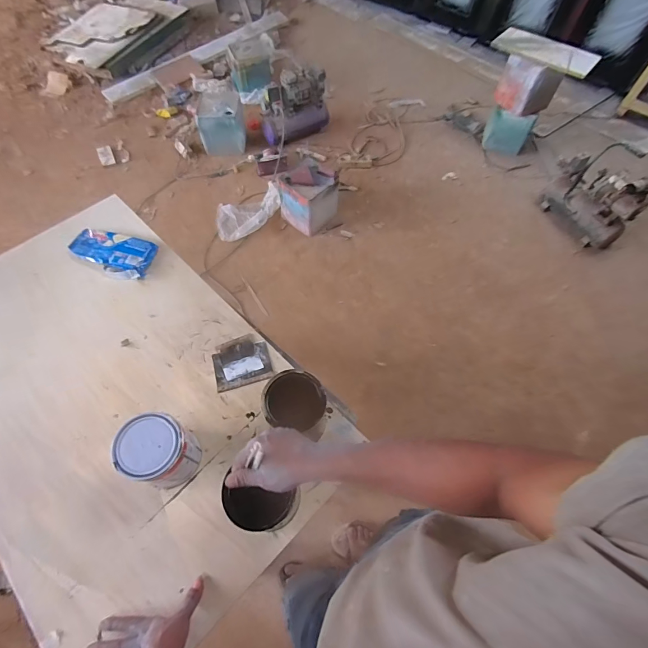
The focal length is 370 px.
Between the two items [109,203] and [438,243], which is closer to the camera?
[109,203]

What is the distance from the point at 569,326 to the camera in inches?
65.04

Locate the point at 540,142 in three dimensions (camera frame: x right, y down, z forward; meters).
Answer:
(1.271, -1.067, 2.155)

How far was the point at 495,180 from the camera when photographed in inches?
82.90

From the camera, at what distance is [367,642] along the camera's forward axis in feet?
1.184

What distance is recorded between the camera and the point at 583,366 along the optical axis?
1.464 m

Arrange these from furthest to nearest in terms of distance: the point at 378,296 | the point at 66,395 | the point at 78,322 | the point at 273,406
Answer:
the point at 378,296, the point at 78,322, the point at 66,395, the point at 273,406

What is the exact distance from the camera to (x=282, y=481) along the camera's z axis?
0.475m

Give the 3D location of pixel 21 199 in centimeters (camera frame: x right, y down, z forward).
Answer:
(-170.7, -70.3, 206.9)

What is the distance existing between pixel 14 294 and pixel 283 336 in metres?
0.974

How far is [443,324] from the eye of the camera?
166.8cm

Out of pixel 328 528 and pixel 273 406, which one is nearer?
pixel 273 406

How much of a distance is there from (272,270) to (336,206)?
46.7 cm

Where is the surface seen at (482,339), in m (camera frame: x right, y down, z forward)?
(0.687, 0.067, 1.589)

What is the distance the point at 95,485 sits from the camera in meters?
0.663

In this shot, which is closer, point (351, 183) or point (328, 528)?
point (328, 528)

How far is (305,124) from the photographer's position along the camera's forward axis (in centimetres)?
219.1

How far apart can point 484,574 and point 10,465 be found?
2.630 ft

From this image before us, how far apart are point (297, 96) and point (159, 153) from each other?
0.901 m

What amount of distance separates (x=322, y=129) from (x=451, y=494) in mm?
2322

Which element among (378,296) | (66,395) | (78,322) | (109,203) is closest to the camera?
(66,395)

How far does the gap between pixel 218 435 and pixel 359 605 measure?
0.388 m

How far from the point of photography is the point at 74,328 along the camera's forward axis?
82.4cm
